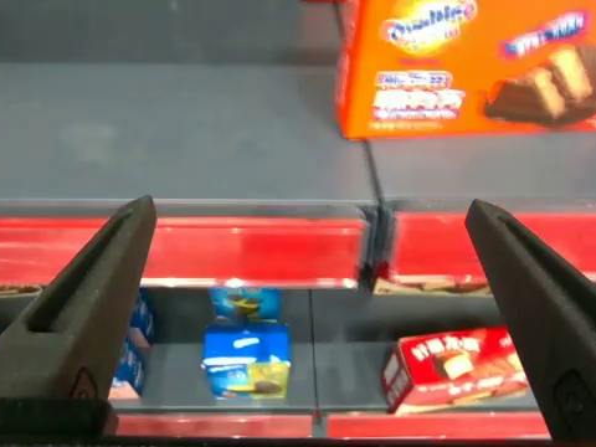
Q1. Can you tell me which is farther away, pixel (11,229) or pixel (25,348)?
A1. Pixel (11,229)

Q2. How much distance separates the camera from pixel (368,215)?
A2. 0.227m

Q3. Estimate how far from the lens pixel (216,124) is.
A3. 0.262m

